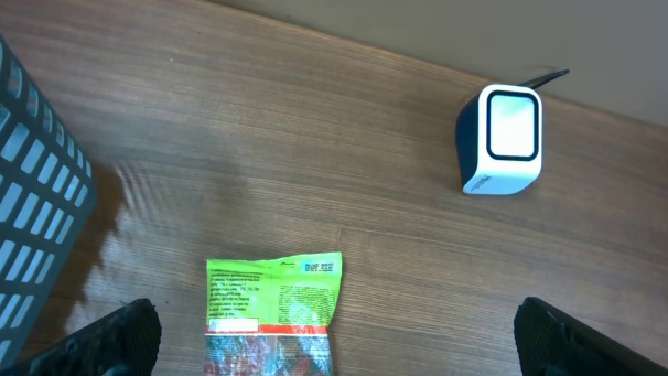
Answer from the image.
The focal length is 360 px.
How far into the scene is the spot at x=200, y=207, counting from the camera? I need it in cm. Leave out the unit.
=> 40.7
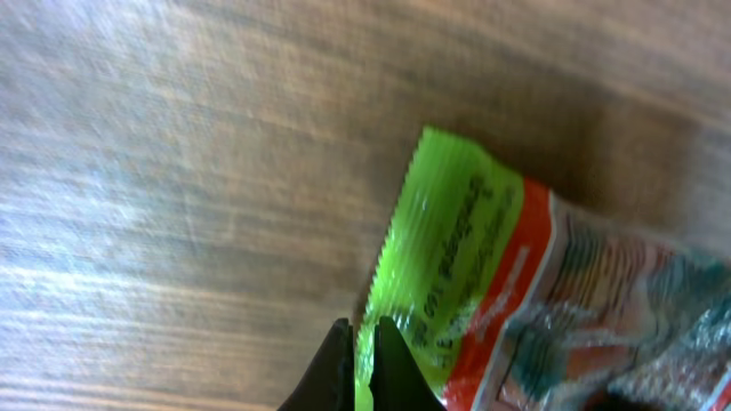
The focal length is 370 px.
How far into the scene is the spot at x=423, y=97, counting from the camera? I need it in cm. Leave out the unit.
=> 8.9
